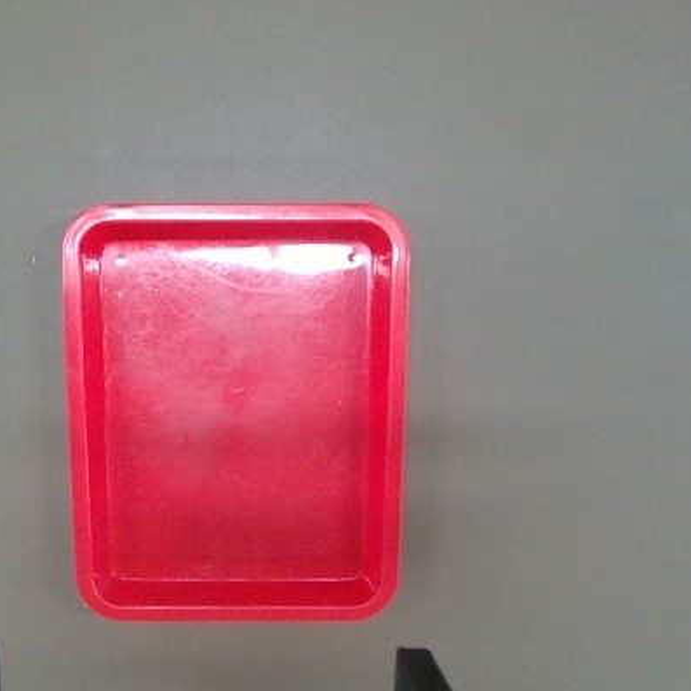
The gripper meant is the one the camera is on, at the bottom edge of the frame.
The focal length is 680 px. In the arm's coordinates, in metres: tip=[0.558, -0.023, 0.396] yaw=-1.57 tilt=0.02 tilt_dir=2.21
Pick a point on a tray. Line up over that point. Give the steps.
Tray: at (235, 415)
Going straight down, the gripper lands at: (237, 428)
Error right in the picture ≈ -0.001 m
Error up in the picture ≈ 0.011 m
Picture right, in the arm's axes = (cos(yaw), sin(yaw)) = (cos(-1.57), sin(-1.57)) = (0.001, -1.000)
Picture up, in the arm's axes = (-sin(yaw), cos(yaw)) = (1.000, 0.001)
Move = error right × picture right + error up × picture up = -0.001 × (0.001, -1.000) + 0.011 × (1.000, 0.001) = (0.011, 0.001) m
Target = tip + move = (0.558, -0.023) + (0.011, 0.001) = (0.569, -0.022) m
Distance to move = √(0.011² + 0.001²) = 0.011 m
Lined up before moving (within 0.02 m)? 0.011 < 0.02, so yes
